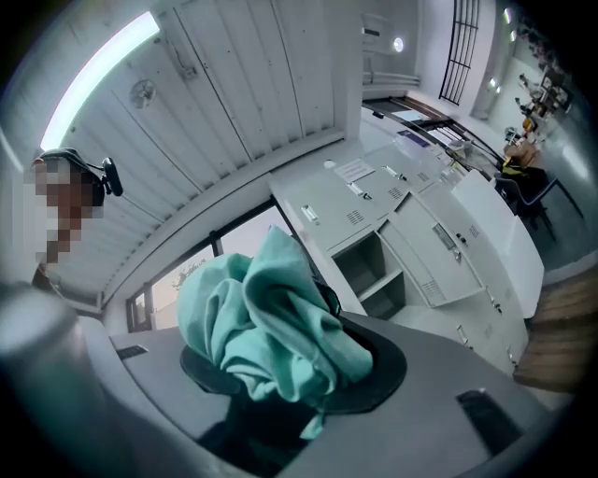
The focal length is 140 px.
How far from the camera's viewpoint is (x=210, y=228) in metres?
1.697

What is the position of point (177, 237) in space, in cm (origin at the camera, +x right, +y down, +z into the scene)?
(-158.5, -0.8, 151.4)

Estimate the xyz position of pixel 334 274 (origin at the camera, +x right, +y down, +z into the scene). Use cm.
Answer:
(15.0, 15.6, 57.9)

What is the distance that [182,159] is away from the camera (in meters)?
1.113

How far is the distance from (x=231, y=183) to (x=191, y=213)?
60.9cm

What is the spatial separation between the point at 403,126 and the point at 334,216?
2.476m

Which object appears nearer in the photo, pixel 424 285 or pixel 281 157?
pixel 424 285

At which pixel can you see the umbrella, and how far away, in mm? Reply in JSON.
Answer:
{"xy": [272, 322], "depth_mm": 68}

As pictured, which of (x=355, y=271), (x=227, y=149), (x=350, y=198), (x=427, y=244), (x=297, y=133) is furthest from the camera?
(x=297, y=133)

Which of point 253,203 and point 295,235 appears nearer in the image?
point 295,235

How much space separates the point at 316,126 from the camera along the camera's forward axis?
1544 millimetres

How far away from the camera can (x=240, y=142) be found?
131.5 cm

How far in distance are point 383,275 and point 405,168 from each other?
2.318 feet

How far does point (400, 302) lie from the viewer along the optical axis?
0.703 meters

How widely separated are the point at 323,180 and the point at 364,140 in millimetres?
1435

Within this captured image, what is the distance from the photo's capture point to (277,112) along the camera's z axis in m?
1.222

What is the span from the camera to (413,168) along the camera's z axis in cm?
72.2

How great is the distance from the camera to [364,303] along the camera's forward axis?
33.07 inches
